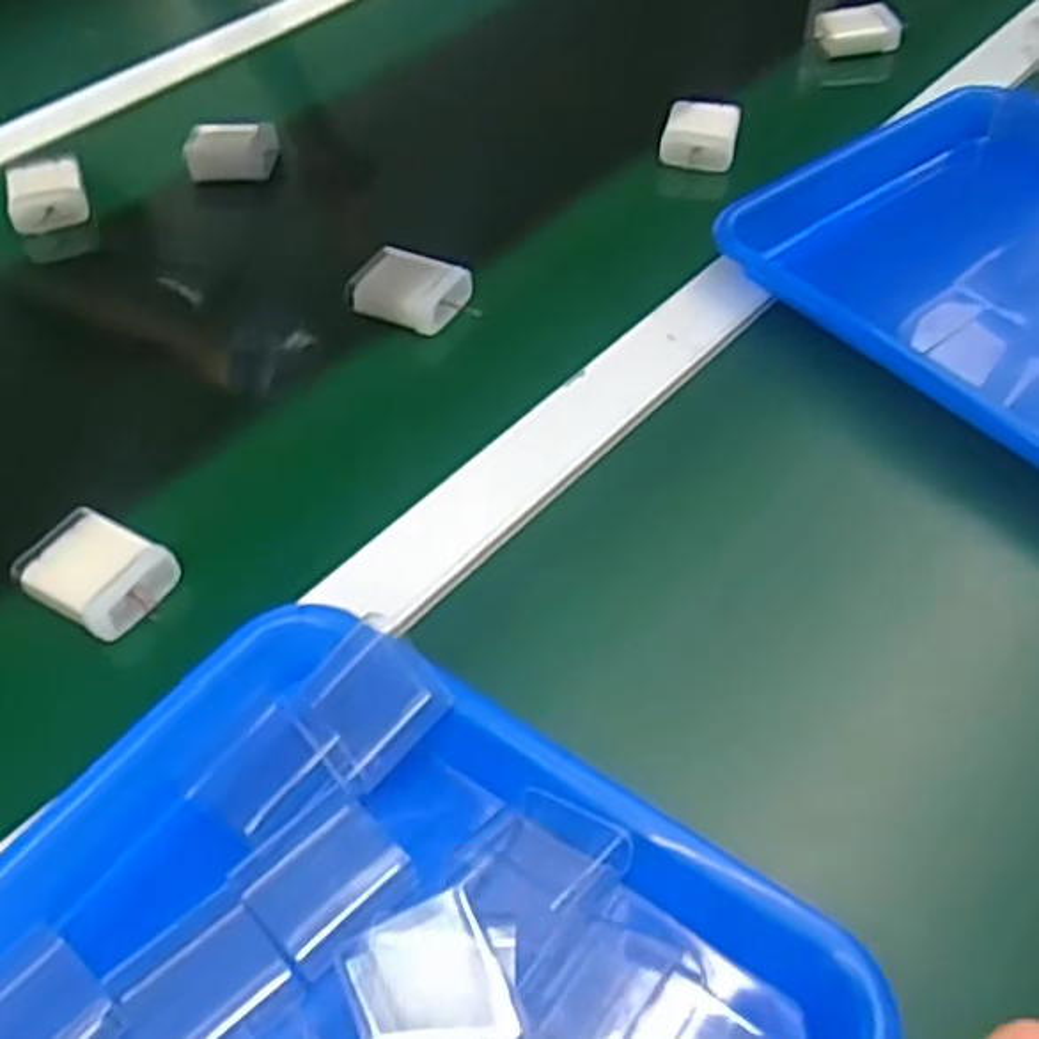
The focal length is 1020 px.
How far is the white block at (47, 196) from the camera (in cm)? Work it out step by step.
Edges: (7, 208), (85, 187)
True span: about 4.8 cm
Span in the image = sqrt((85 - 7)^2 + (208 - 187)^2) = 81 px
Depth = focal length * true span / span in the image = 1020 * 4.8 / 81 = 60.4 cm
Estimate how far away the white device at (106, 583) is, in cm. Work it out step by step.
Edges: (43, 537), (155, 609)
True span: about 5.5 cm
Span in the image = sqrt((155 - 43)^2 + (609 - 537)^2) = 133 px
Depth = focal length * true span / span in the image = 1020 * 5.5 / 133 = 42.2 cm
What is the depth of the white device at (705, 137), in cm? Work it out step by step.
Edges: (660, 137), (737, 137)
True span: about 4.7 cm
Span in the image = 737 - 660 = 77 px
Depth = focal length * true span / span in the image = 1020 * 4.7 / 77 = 62.3 cm
